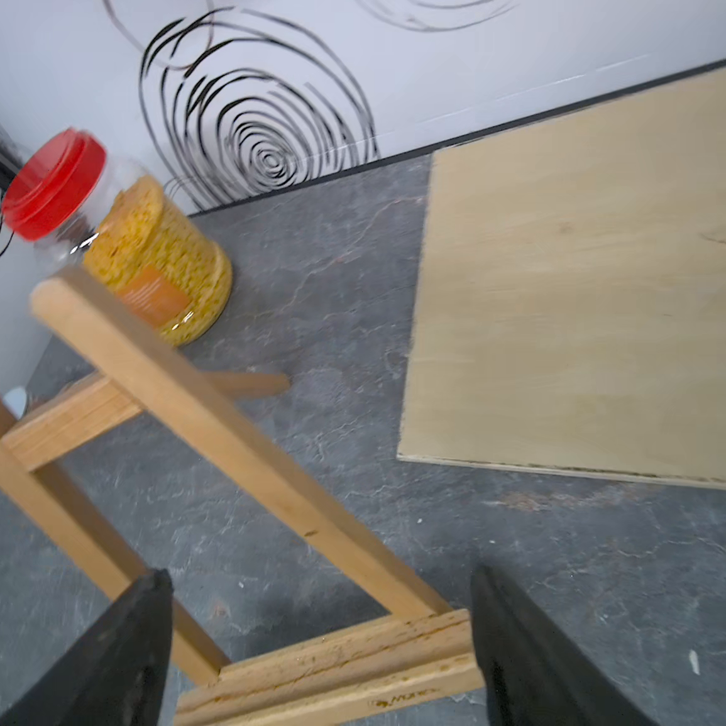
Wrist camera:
* **finger alignment to the jar at pixel (93, 211):** left 20.8 centimeters, up 2.1 centimeters
* **the plywood board at pixel (676, 310) fingertip range:** 28.7 centimeters
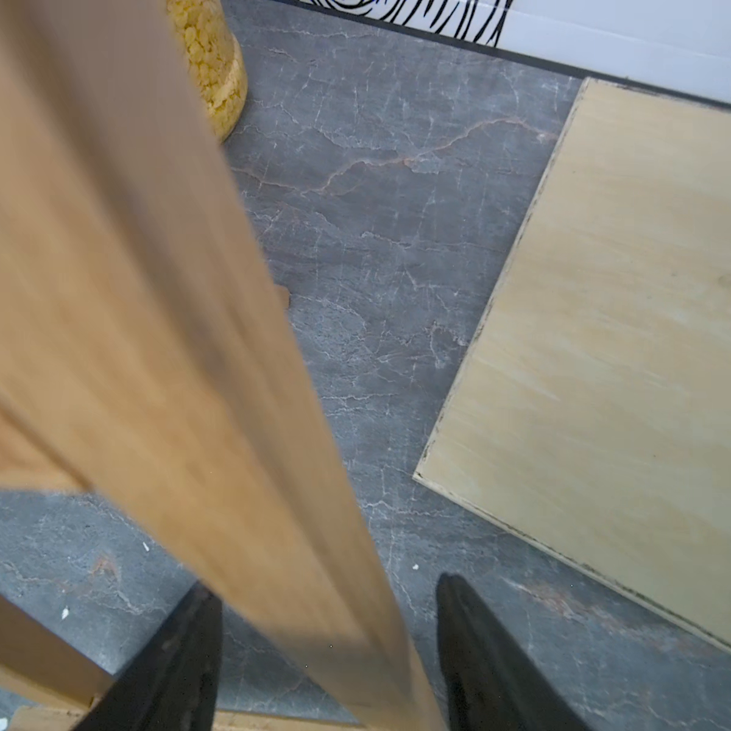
* **the plywood board at pixel (685, 415) fingertip range:** 22.2 centimeters
